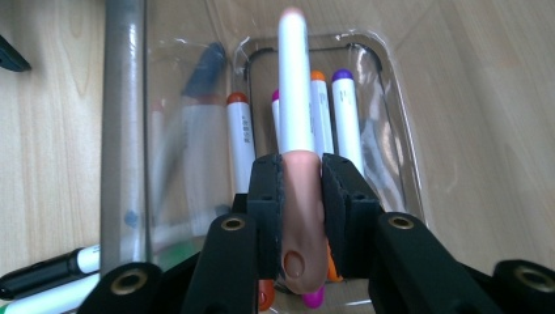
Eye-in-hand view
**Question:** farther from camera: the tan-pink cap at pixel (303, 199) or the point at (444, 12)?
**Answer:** the point at (444, 12)

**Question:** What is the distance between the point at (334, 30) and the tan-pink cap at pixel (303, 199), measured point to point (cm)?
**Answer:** 17.6 centimeters

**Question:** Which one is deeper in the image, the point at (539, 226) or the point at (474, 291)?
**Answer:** the point at (539, 226)

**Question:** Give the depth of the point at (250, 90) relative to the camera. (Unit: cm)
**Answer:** 20.7 centimeters

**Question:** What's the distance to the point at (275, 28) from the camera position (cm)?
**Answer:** 22.2 centimeters

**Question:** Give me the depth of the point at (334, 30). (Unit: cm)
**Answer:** 22.1 centimeters

